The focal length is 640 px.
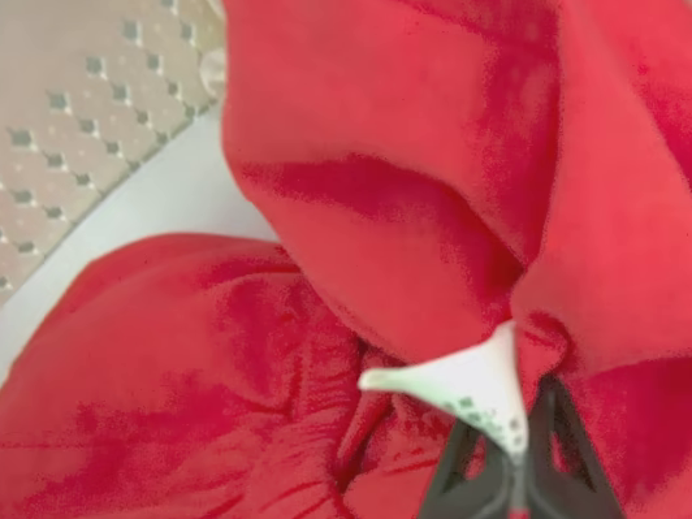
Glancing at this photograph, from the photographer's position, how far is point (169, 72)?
21.4cm

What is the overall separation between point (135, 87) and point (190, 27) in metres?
0.024

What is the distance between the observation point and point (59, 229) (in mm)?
218

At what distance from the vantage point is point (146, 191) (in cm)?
22.7

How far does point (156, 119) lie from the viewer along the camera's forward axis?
0.222m

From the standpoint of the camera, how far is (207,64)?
0.223m

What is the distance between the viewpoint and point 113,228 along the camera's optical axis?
0.734ft

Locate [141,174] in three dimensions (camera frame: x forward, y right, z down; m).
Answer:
(0.228, -0.063, -0.026)

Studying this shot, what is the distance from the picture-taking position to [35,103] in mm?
189

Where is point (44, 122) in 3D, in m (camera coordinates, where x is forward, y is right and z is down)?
(0.194, -0.077, -0.035)

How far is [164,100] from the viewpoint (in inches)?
8.66

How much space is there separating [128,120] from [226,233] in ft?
0.139

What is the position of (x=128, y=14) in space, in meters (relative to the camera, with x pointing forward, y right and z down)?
(0.190, -0.055, -0.063)

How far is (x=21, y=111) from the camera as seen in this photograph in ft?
0.613
